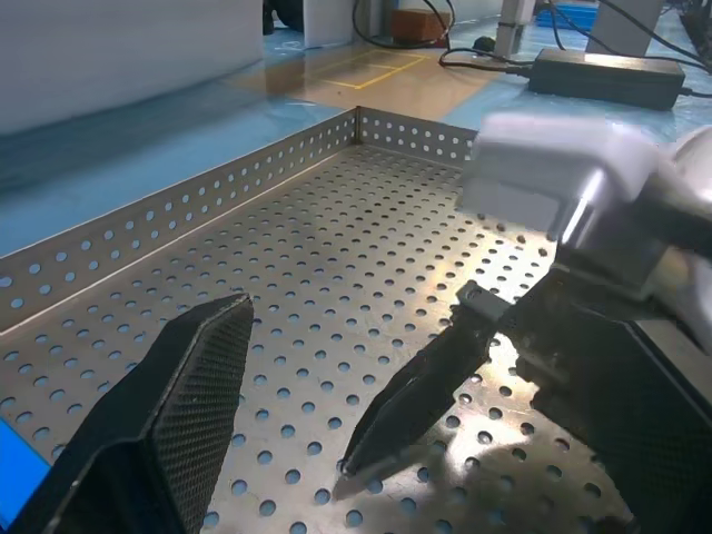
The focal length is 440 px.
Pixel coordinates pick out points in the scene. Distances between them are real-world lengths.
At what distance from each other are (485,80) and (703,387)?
0.759 meters

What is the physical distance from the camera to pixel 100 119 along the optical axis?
1.670 feet

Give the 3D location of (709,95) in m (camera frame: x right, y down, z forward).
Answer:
(0.547, -0.266, 0.666)

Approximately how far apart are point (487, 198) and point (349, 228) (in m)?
0.216

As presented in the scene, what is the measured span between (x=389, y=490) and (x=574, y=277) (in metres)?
0.106

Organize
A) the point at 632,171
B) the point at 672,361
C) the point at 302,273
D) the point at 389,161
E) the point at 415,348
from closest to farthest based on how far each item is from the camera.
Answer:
the point at 672,361, the point at 632,171, the point at 415,348, the point at 302,273, the point at 389,161

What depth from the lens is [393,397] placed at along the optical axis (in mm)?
157

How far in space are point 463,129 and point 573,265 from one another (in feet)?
1.085

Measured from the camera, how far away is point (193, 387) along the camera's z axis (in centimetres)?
6.8

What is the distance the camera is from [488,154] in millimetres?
112

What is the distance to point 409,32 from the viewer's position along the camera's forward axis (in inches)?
37.52

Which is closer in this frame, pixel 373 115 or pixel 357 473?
pixel 357 473

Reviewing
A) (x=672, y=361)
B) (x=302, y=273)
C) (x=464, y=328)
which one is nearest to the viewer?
(x=672, y=361)

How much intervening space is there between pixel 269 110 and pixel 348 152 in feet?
0.546

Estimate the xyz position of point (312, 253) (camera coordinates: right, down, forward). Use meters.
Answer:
(-0.030, -0.009, 0.297)

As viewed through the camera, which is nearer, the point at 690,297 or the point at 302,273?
the point at 690,297

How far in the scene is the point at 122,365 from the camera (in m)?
0.212

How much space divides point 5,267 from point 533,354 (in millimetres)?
255

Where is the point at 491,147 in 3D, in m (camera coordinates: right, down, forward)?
(0.035, -0.031, 0.112)

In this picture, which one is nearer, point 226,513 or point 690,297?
point 690,297

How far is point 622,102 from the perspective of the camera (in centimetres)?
63.8

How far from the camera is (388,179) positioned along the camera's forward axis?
398mm

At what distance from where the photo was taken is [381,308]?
0.826 feet
